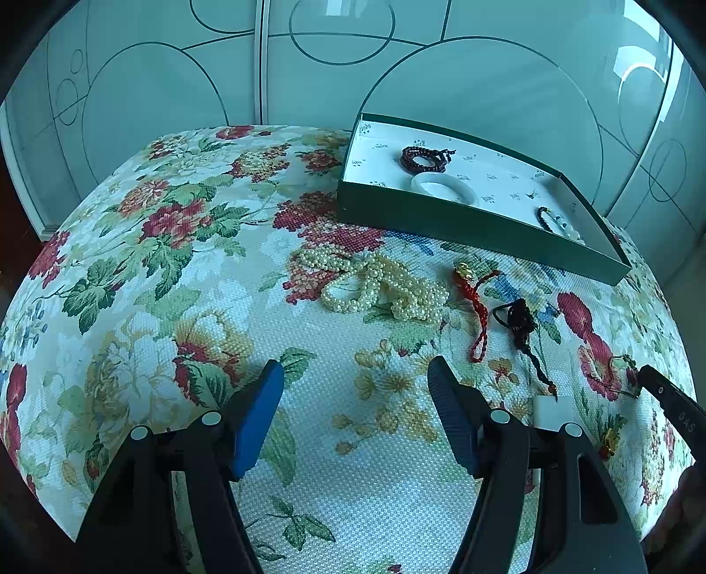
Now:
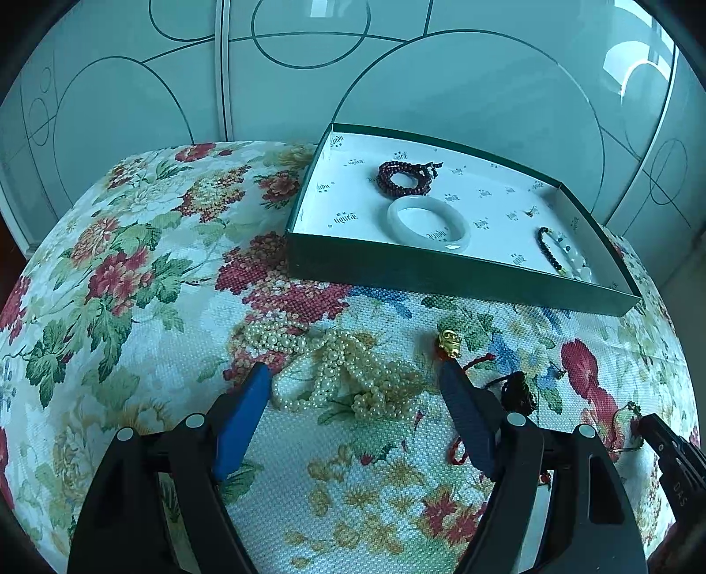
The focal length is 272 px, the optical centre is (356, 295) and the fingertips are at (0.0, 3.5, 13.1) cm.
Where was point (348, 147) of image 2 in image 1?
[375, 134]
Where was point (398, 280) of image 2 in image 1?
[423, 228]
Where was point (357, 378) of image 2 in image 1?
[394, 288]
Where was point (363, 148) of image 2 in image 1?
[387, 135]
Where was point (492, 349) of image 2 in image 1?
[498, 285]
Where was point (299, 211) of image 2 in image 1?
[345, 172]
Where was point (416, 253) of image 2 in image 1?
[441, 204]
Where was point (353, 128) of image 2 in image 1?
[380, 118]
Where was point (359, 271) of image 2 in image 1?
[395, 217]
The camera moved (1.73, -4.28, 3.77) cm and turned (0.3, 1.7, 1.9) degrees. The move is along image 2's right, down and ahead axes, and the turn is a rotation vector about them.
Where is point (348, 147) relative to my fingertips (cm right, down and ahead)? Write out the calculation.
Match in image 1: (375, 134)
Lens distortion: too large to triangulate
Estimated depth ≈ 28.2 cm
Right of the camera ≈ -0.8 cm
Down from the camera ≈ -17.2 cm
Offset = (right, down, depth) − fingertips = (-0.8, -17.2, 28.2) − (0.0, 3.5, 13.1) = (-0.8, -20.7, 15.1) cm
Between the fingers? no
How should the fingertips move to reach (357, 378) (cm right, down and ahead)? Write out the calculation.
Match in image 1: (394, 288)
Lens distortion: small
Corrected for the turn = (394, 288) rotated by (-0.3, -1.7, -1.9) degrees = (386, 288)
Disparity in y = 288 − 378 = -90 px
Pixels from centre = 288 − 295 = -7 px
Depth = (focal length × move down − pixels from centre × move ahead) / disparity = (272 × (-4.28) − (-7) × 3.77) / (-90) = (-1164.16 − (-26.39)) / (-90) = -1137.77 / (-90) = 12.6 cm
Right of the camera ≈ 0.1 cm
Down from the camera ≈ 4.0 cm
Offset = (right, down, depth) − fingertips = (0.1, 4.0, 12.6) − (0.0, 3.5, 13.1) = (0.1, 0.5, -0.5) cm
Between the fingers? yes
